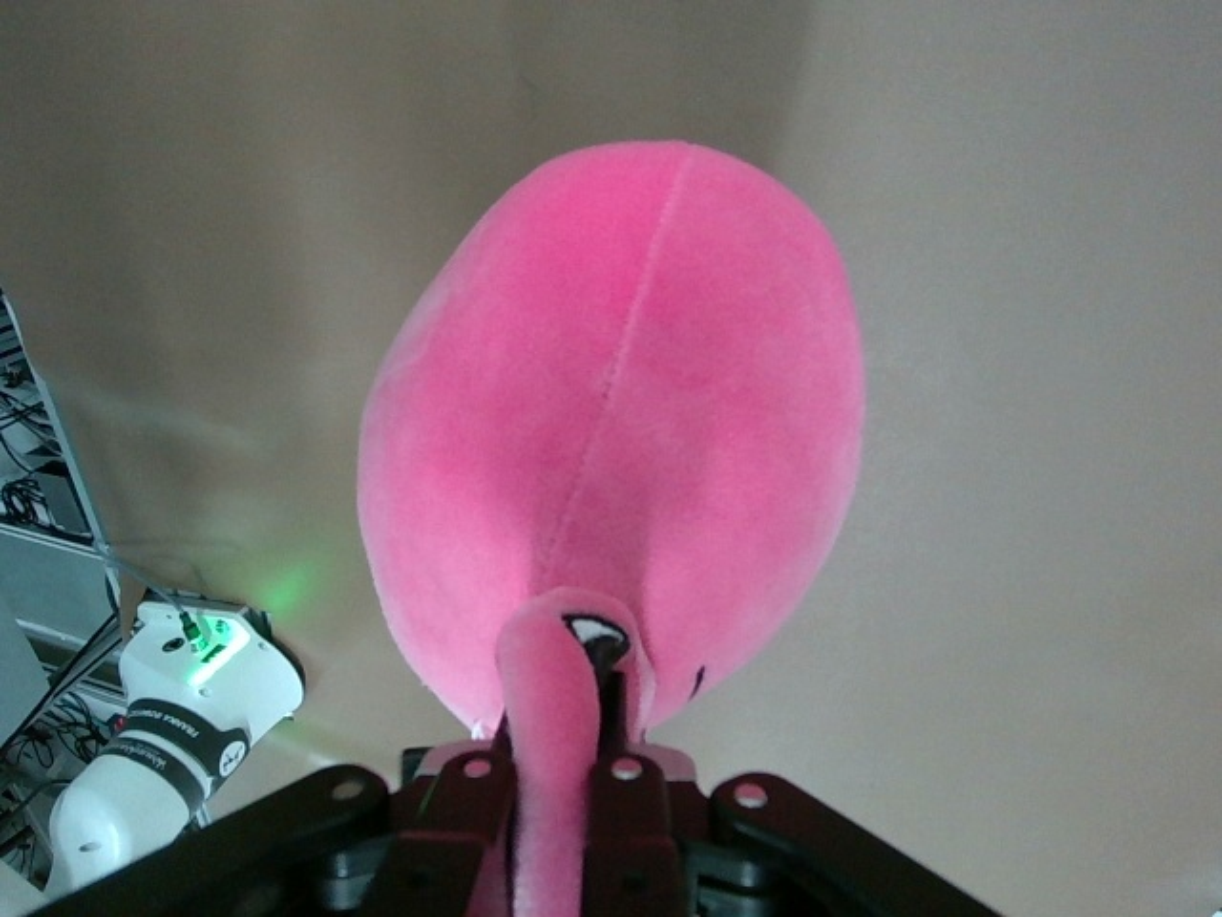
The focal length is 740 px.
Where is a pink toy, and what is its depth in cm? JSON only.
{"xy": [613, 430], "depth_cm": 15.9}
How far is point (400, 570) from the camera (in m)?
0.171
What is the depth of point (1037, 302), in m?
0.435
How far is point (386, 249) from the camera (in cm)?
53.5
